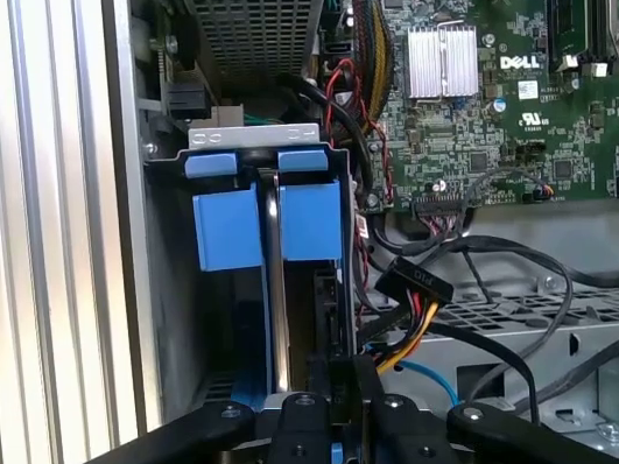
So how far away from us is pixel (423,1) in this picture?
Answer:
Its depth is about 29.7 cm.
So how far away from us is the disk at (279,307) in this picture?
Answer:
Its depth is about 16.8 cm.
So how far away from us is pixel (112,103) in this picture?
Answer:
Its depth is about 14.2 cm.
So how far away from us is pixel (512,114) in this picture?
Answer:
Its depth is about 30.5 cm.
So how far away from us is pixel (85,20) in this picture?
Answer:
Its depth is about 30.5 cm.
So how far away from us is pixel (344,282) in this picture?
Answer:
Its depth is about 16.6 cm.
